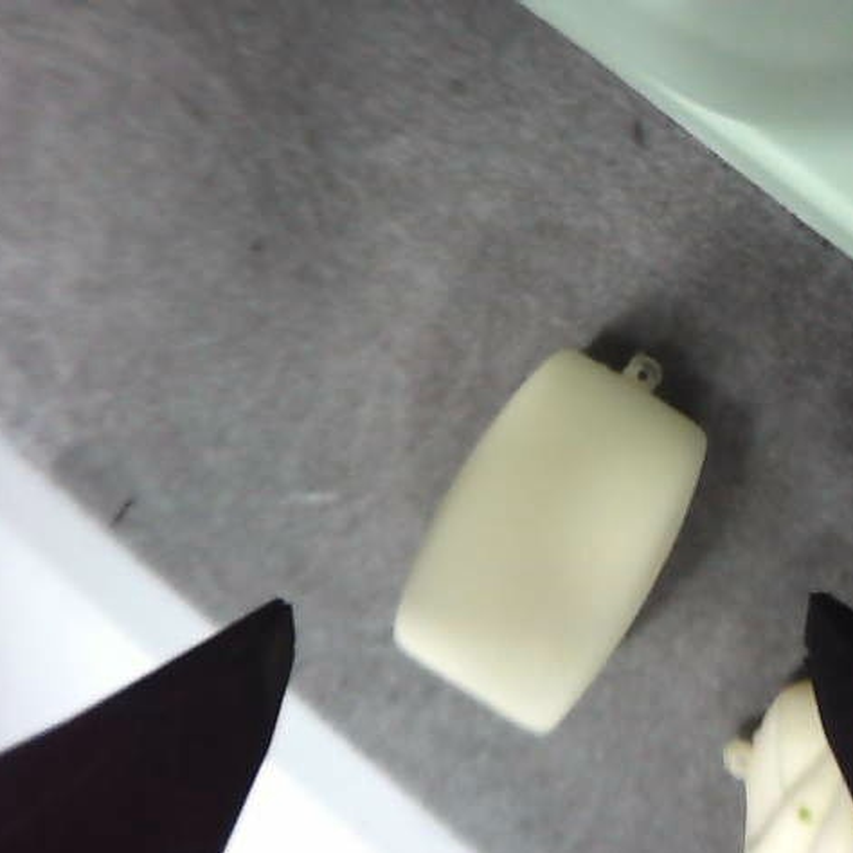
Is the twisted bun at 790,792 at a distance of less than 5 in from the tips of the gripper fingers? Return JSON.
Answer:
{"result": true}
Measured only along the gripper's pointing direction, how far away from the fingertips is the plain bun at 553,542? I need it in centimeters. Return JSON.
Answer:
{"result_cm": 0.8}
